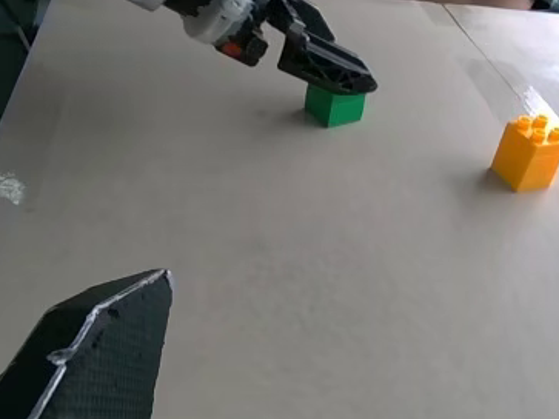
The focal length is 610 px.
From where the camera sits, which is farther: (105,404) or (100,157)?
(100,157)

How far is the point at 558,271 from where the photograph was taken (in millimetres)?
332

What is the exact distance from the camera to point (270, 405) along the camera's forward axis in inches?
9.86

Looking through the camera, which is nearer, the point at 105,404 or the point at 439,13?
the point at 105,404

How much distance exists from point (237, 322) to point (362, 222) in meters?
0.104

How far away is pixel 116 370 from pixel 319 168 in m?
0.311

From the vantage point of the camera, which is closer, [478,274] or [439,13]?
[478,274]

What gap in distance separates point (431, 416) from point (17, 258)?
207 millimetres

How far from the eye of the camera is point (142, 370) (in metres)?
0.089

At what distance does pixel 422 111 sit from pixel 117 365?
1.333 feet

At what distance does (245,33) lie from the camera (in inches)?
15.04

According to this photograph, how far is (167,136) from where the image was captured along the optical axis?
15.45 inches

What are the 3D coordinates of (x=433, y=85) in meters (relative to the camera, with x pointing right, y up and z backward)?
(0.127, 0.102, -0.492)

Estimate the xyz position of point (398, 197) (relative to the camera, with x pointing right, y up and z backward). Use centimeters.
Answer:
(7.4, 0.7, -37.0)

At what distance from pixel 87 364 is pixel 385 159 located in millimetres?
346

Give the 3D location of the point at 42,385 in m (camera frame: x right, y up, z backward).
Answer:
(-0.025, -0.019, -0.066)

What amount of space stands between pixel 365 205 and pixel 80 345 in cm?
29.9

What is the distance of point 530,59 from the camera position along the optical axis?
0.558 meters

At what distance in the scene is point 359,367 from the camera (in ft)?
0.884

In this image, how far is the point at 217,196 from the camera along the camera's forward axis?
13.90 inches

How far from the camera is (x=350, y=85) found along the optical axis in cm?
41.2

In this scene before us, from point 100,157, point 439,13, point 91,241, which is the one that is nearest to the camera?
point 91,241

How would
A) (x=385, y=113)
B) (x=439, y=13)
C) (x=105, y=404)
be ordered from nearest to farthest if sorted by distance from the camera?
(x=105, y=404) → (x=385, y=113) → (x=439, y=13)
